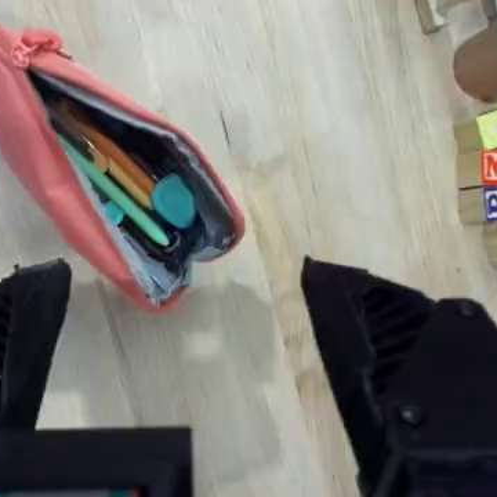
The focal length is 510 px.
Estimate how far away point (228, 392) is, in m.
0.419
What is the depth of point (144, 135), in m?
0.365
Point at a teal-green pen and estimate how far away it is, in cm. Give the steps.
Location: (102, 181)
Endpoints: (60, 141), (167, 244)
Size in pixels = sqrt((167 - 60)^2 + (244 - 141)^2) = 149 px
Real size ≈ 10.7 cm
Distance from the camera = focal length * real size / size in pixels = 510 * 10.7 / 149 = 36.6 cm
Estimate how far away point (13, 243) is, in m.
0.390
